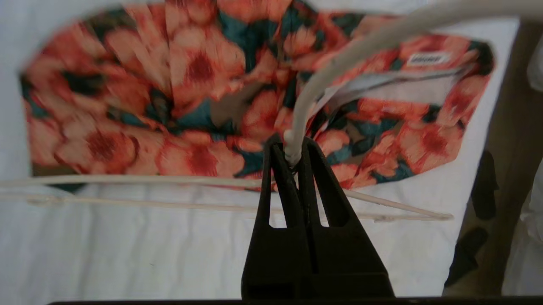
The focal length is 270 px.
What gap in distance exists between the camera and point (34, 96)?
317mm

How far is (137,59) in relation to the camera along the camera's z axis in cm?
34.4

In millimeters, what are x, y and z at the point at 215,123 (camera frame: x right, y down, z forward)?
(-73, -38, 350)

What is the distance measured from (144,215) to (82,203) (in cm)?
8.4

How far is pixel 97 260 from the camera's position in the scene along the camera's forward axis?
1.231 feet

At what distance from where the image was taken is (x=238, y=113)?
353 mm

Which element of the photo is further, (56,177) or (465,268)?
(465,268)

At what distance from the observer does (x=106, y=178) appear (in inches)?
14.01

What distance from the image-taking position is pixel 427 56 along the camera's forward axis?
0.36 meters

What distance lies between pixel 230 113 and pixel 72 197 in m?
0.24

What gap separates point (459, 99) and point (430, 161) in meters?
0.09

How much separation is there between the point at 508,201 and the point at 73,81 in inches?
50.61

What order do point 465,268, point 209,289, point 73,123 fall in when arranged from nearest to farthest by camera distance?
point 73,123, point 209,289, point 465,268

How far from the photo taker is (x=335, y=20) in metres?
0.38

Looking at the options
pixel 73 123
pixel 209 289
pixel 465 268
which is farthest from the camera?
pixel 465 268

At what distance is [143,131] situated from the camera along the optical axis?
0.35 m

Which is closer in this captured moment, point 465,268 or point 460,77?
point 460,77

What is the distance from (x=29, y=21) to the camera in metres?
0.37

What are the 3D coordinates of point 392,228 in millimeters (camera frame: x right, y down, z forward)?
(179, 113, 406)

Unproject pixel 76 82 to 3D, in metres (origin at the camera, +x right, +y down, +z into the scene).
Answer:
(-0.232, -0.084, 0.322)

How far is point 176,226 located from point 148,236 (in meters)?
0.04

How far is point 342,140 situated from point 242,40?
18.6 cm
